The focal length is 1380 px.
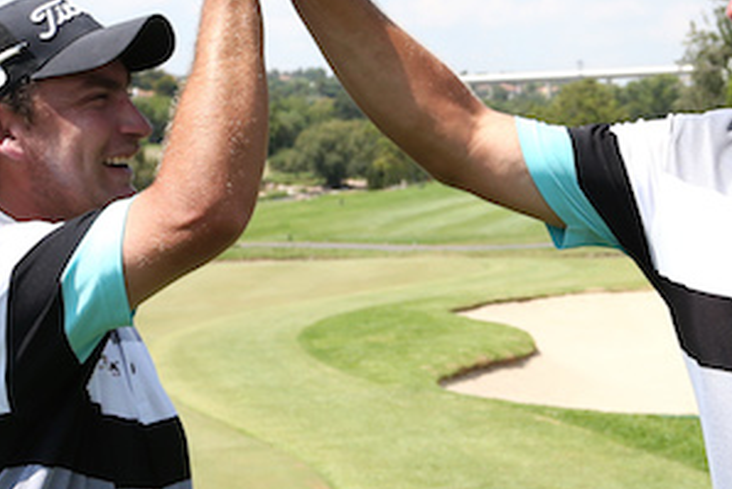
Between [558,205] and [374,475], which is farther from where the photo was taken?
[374,475]

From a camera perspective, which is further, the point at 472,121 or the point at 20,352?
the point at 472,121

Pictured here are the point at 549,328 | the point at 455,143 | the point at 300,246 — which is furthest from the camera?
the point at 300,246

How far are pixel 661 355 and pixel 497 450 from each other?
25.4 ft

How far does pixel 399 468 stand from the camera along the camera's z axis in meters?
10.4

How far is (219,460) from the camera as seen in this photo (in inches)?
423

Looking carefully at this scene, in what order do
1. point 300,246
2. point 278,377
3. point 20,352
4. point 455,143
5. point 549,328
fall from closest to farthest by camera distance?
point 20,352, point 455,143, point 278,377, point 549,328, point 300,246

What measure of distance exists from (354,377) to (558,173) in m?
12.2

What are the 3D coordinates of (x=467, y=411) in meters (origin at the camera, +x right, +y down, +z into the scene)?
(0.95, 1.55, 12.73)

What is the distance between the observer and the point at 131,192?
305 cm

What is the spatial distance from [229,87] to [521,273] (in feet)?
79.7

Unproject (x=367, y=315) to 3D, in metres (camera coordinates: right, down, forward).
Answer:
(0.02, 1.00, 19.39)

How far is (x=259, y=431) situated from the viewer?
12.2 m

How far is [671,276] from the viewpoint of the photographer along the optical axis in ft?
9.31

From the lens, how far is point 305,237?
172ft

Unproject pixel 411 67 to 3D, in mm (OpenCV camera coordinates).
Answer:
(101, -386, 3030)

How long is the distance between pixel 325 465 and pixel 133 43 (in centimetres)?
796

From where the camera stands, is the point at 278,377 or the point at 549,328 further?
the point at 549,328

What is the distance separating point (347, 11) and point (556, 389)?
1302 centimetres

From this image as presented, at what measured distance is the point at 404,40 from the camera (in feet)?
9.97

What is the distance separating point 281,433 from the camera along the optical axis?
39.5 ft

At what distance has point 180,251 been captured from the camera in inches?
96.5

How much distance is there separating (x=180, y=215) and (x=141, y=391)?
2.21 feet
